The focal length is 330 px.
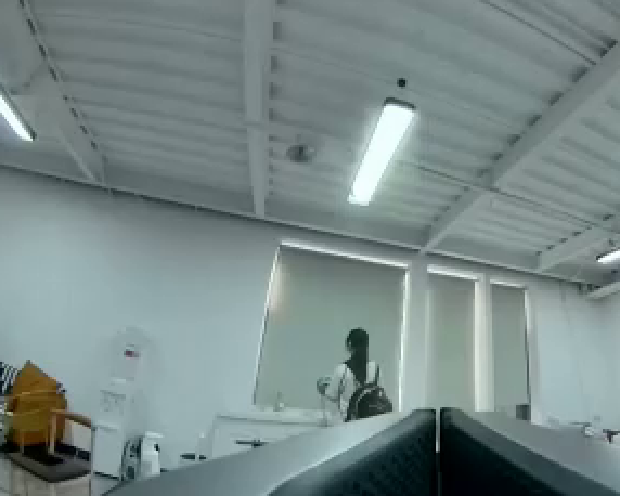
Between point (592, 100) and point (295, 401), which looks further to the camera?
point (295, 401)

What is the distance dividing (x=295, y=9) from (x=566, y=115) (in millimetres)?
2223

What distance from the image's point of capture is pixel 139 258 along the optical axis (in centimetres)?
459.3

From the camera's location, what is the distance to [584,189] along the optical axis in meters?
2.91

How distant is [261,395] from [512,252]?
4.49 m

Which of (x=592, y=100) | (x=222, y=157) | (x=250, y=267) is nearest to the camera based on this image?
(x=592, y=100)

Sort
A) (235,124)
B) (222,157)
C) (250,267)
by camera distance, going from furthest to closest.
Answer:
(250,267) > (222,157) > (235,124)

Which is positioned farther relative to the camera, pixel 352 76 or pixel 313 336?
pixel 313 336

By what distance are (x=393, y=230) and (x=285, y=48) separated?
9.921 feet

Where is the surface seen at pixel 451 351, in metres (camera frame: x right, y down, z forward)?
(2.108, 1.653, 4.592)

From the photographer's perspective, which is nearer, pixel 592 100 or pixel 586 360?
pixel 592 100

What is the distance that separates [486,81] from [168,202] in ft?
14.38

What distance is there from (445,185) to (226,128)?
2502mm

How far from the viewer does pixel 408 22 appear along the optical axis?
6.456ft

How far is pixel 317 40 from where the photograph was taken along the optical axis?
2.31m

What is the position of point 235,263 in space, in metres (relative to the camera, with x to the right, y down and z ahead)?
(-1.029, 0.204, 4.747)

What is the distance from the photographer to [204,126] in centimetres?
351.9

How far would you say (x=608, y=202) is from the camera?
2979mm

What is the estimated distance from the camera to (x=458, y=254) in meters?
4.71

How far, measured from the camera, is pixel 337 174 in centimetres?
388.4

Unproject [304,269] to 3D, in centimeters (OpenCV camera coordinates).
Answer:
(-8.3, 31.1, 487.6)

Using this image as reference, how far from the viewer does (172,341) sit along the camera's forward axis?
4.32 meters

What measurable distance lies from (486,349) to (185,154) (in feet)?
16.53
